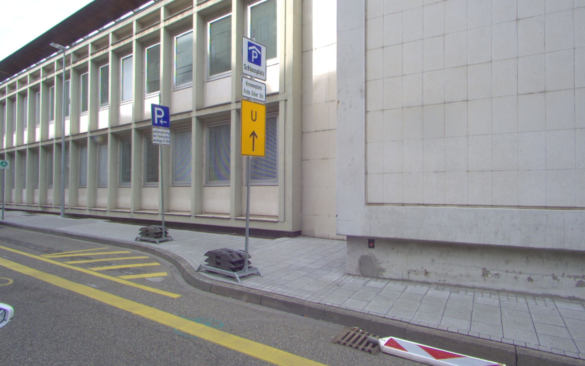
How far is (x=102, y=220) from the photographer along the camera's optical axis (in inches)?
563

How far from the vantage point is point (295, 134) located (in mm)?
9261

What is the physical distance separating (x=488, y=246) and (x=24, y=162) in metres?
26.8

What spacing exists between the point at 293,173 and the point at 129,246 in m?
5.06

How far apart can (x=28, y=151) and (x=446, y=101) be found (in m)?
25.6

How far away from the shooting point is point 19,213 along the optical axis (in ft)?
58.1

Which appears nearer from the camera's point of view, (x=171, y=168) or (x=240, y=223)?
(x=240, y=223)

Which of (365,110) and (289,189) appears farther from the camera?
(289,189)

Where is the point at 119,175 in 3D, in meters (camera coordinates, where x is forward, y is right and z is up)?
(14.71, -8.12, 0.33)

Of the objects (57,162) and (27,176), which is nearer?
(57,162)

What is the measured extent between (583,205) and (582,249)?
1.74 feet

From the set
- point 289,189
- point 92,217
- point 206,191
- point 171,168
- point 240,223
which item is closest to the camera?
point 289,189

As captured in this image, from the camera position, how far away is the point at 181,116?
11888 millimetres

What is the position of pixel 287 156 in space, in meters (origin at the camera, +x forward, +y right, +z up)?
(9.24, -0.14, 0.76)

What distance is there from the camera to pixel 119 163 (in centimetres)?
1477

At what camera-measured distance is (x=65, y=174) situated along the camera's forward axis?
652 inches

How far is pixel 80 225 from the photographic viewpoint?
41.1 ft

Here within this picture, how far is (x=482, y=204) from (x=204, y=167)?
9.35 m

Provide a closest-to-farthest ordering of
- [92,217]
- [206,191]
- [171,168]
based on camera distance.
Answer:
[206,191]
[171,168]
[92,217]

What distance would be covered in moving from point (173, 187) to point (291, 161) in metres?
5.87

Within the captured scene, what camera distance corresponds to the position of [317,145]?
9299 mm

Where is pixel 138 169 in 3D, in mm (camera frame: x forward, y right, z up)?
(13619, -6711, 551)

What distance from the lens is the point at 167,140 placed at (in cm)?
898
